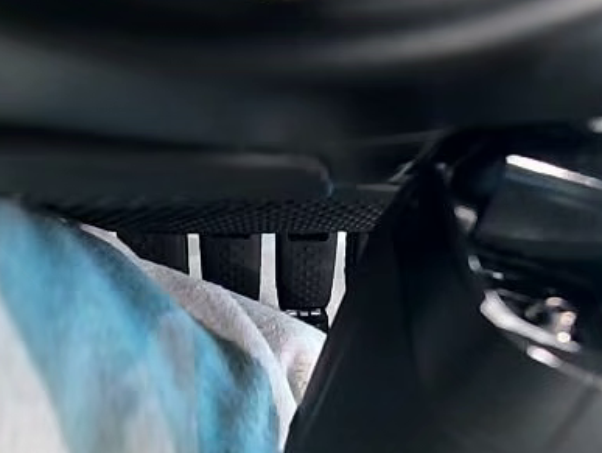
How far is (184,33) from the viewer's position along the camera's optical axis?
0.163 feet

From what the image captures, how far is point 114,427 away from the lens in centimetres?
6.8

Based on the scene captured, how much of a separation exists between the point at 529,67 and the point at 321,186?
29 mm

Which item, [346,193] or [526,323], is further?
[346,193]

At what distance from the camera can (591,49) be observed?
5.2cm

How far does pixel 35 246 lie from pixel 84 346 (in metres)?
0.02

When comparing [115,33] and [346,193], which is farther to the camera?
[346,193]

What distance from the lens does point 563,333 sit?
6.1 cm

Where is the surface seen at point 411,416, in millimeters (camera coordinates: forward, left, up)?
(62, -15, -26)

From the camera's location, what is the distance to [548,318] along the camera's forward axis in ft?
0.21

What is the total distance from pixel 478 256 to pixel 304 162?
0.088 ft

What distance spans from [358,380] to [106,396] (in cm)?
3.9

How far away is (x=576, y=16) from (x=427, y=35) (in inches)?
0.54

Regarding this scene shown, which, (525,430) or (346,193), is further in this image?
(346,193)

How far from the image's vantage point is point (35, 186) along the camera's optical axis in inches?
2.54

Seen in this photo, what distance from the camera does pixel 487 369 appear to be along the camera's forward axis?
5.6 centimetres

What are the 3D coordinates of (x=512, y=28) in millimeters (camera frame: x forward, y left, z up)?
(50, -20, 19)

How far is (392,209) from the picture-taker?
0.235ft

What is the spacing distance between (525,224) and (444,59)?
0.085 feet

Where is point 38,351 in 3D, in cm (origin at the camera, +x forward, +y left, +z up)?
(6.3, 3.7, -1.8)

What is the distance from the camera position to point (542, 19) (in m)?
0.05
